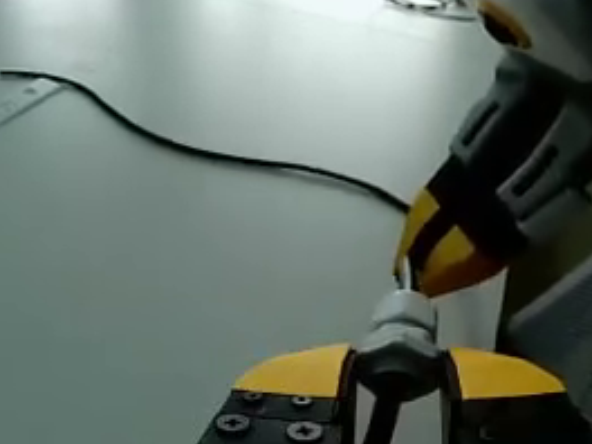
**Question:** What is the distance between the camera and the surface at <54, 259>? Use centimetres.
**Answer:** Roughly 35.7 centimetres.

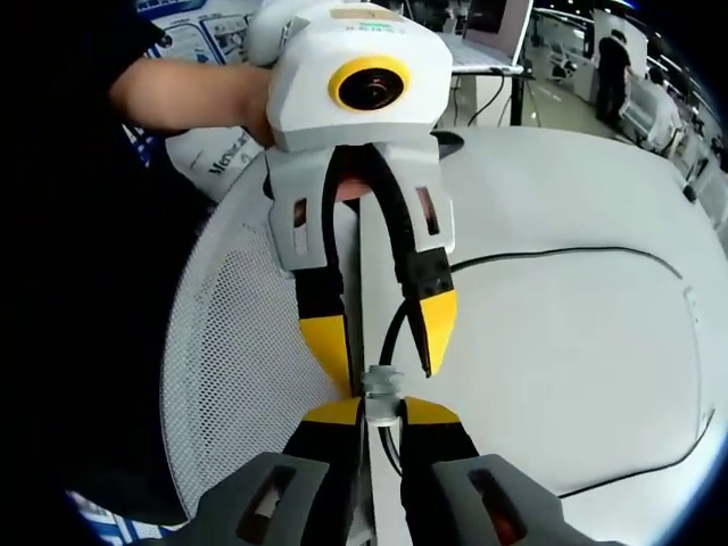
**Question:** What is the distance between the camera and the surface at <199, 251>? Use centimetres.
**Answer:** Roughly 17.6 centimetres.

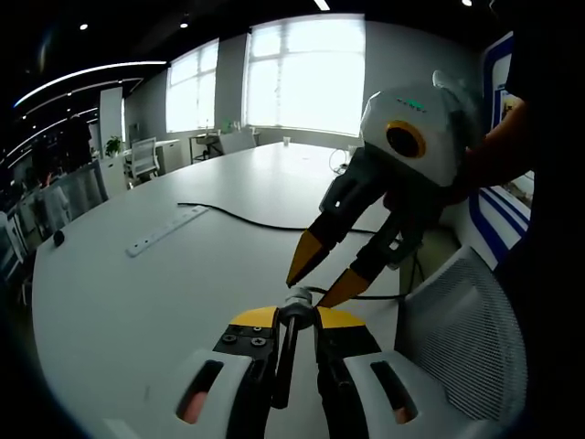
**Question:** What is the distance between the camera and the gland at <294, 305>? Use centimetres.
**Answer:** Roughly 10.9 centimetres.

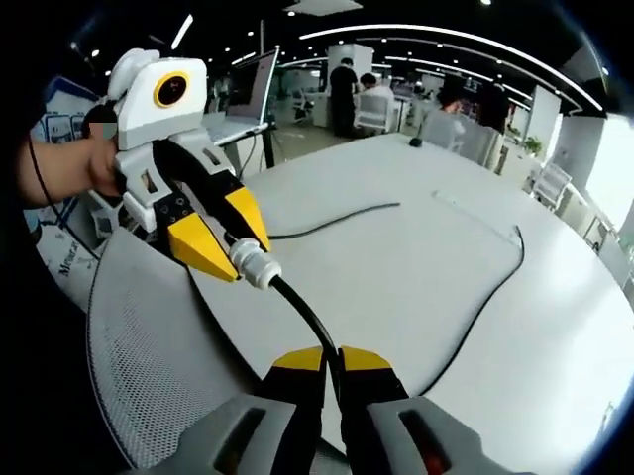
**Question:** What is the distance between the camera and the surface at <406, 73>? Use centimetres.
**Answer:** Roughly 332.2 centimetres.

